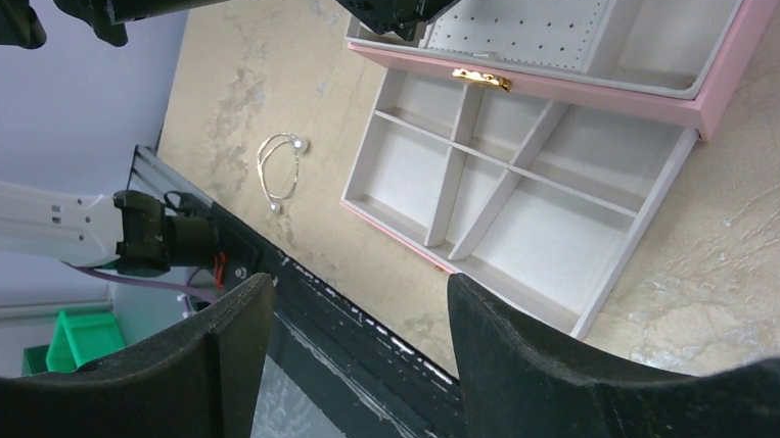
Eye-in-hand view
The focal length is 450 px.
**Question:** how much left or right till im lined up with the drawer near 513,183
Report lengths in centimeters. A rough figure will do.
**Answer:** right 11 cm

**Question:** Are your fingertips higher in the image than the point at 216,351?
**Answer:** yes

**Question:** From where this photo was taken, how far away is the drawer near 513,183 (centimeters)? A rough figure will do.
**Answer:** about 31 cm

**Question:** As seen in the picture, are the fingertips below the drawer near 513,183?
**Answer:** yes

